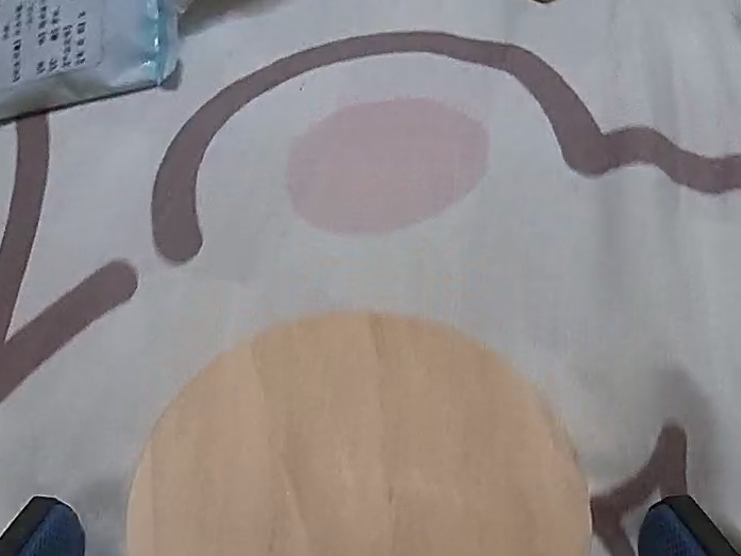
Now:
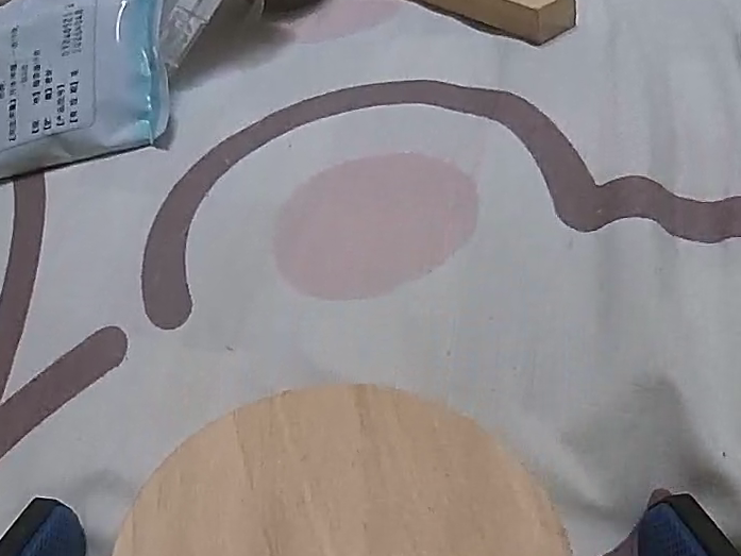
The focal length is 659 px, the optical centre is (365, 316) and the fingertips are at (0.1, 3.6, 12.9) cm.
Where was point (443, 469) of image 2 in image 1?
[460, 392]
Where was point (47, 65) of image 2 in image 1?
[54, 6]
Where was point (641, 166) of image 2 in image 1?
[645, 119]
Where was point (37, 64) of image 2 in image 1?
[44, 5]
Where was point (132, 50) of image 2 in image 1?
out of view
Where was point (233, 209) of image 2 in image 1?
[243, 149]
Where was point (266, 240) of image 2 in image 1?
[277, 178]
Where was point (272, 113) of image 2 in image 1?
[282, 57]
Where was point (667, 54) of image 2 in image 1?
[668, 18]
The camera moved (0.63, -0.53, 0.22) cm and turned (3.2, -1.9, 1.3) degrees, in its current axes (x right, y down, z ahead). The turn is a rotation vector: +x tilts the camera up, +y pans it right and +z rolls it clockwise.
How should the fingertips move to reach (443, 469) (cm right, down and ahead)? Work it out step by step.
Match in image 1: (460, 392)
Lens distortion: small
Without the rotation = (460, 392) rotated by (-3.2, 1.9, -1.3) degrees = (485, 428)
Disparity in x = 485 - 443 = 42 px
Pixels from centre = 485 - 365 = 120 px
Depth = (focal length × move right - pixels from centre × move ahead) / disparity = (659 × 0.63 - 120 × 0.22) / 42 = (415.17 - 26.4) / 42 = 388.77 / 42 = 9.3 cm
Right of the camera = (x - centre x) × depth / focal length = (443 - 365) × 9.3 / 659 = 1.1 cm
Down from the camera = (y - centre y) × depth / focal length = (469 - 316) × 9.3 / 659 = 2.2 cm
From the fingertips = (right, down, depth) - fingertips = (1.1, 2.2, 9.3) - (0.1, 3.6, 12.9) = (1.0, -1.4, -3.6) cm
Is that point where the fingertips would close? no
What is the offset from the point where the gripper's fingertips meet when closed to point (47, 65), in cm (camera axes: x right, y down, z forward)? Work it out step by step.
Match in image 1: (54, 6)
Lens distortion: too large to triangulate
Depth by eye ≈ 17.5 cm
Right of the camera ≈ -9.8 cm
Down from the camera ≈ -7.7 cm
From the fingertips = (right, down, depth) - fingertips = (-9.8, -7.7, 17.5) - (0.1, 3.6, 12.9) = (-9.9, -11.3, 4.6) cm
Is that point where the fingertips would close? no
